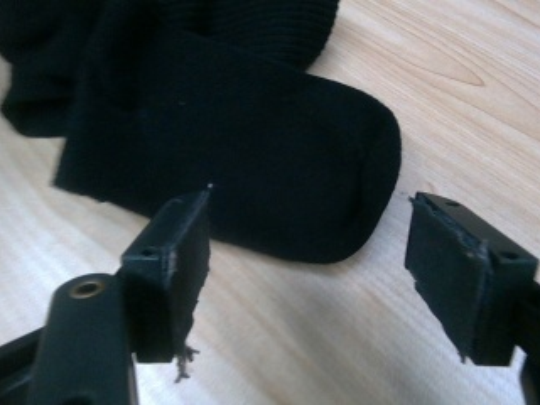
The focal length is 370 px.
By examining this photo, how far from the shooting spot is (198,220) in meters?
0.09

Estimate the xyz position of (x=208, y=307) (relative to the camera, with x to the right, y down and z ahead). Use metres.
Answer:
(-0.023, 0.040, 0.138)

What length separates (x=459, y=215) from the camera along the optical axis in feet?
0.27

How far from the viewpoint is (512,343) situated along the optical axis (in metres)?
0.07

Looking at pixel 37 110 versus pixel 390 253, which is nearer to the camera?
pixel 390 253

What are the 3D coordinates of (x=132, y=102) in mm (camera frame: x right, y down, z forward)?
(-57, -42, 153)

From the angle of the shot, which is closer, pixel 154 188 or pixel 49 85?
pixel 154 188

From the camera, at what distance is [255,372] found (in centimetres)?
12.8

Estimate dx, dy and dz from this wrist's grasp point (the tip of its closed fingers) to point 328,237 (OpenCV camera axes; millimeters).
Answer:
(13, 7, 28)

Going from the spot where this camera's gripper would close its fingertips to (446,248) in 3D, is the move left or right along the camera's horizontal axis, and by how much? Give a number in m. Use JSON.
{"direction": "right", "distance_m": 0.030}

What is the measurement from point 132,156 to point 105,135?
0.042ft

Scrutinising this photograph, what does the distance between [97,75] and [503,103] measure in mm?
176

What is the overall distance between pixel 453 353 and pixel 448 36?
0.15 metres

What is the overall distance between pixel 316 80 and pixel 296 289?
8.9 cm

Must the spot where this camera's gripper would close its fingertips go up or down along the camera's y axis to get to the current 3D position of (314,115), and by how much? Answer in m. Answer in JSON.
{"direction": "up", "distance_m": 0.043}

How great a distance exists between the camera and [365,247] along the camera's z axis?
14.3cm

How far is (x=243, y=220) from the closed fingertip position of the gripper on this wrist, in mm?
38

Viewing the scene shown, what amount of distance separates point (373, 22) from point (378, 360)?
164 mm

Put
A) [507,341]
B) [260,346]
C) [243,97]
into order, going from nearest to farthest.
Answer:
[507,341] < [260,346] < [243,97]

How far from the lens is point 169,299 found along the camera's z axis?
2.73 inches

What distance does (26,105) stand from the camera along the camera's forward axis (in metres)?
0.17

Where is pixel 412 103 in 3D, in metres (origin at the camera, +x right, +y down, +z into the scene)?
(0.066, -0.046, 0.168)

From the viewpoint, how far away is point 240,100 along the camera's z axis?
15.5cm

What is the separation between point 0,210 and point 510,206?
217 mm

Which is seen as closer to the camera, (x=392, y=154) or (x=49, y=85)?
(x=392, y=154)

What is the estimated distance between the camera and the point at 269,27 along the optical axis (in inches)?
6.36

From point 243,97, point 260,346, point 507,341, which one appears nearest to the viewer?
point 507,341
